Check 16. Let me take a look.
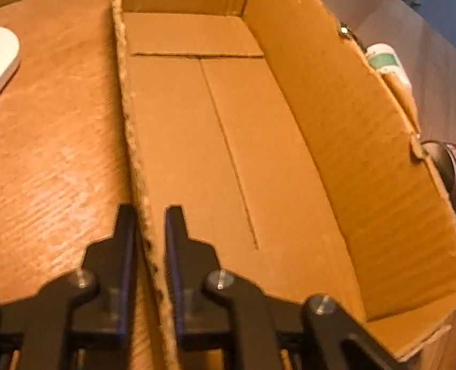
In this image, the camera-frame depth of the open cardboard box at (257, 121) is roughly 20.5 cm.
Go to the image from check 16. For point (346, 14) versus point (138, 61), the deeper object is point (346, 14).
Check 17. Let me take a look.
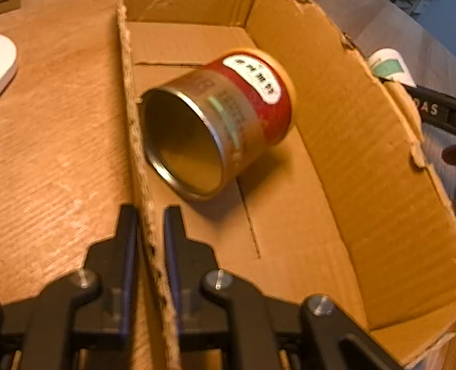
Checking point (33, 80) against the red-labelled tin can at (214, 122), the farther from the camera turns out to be point (33, 80).
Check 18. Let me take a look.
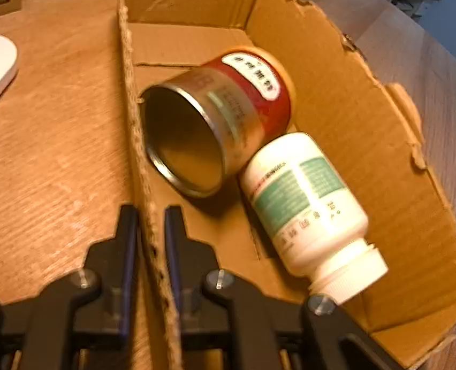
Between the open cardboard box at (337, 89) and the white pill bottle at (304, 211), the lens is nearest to the white pill bottle.
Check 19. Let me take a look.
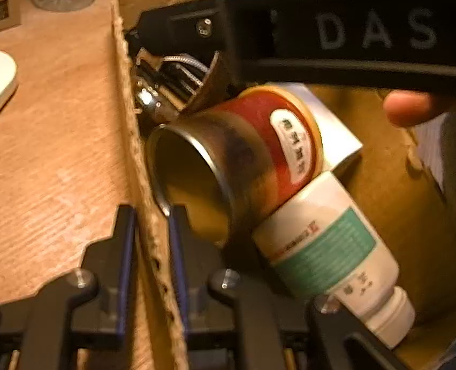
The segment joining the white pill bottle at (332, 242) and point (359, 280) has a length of 1.9 cm.
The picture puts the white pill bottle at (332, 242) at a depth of 11.4 cm.
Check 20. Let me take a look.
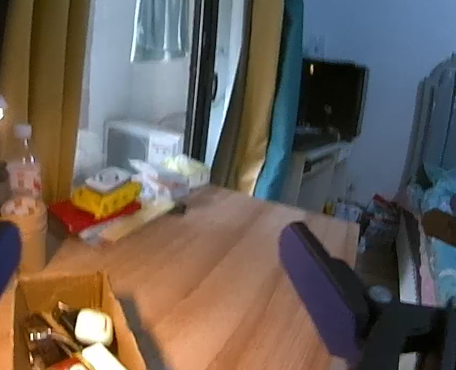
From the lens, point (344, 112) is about 192.3 cm away.
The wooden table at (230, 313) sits 47.6 cm from the camera.
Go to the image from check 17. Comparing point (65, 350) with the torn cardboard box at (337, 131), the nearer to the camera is point (65, 350).
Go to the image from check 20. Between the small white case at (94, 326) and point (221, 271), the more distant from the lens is point (221, 271).
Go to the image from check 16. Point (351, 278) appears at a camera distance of 17.2 cm.
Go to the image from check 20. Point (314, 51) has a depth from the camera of 211.6 cm.
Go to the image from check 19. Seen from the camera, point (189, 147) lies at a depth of 11.9 cm.
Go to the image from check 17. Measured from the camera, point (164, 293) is 7.9 cm away.
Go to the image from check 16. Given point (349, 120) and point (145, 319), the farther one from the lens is point (349, 120).
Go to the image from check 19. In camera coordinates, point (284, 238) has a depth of 12.0 cm.
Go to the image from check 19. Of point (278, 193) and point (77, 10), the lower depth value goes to point (278, 193).
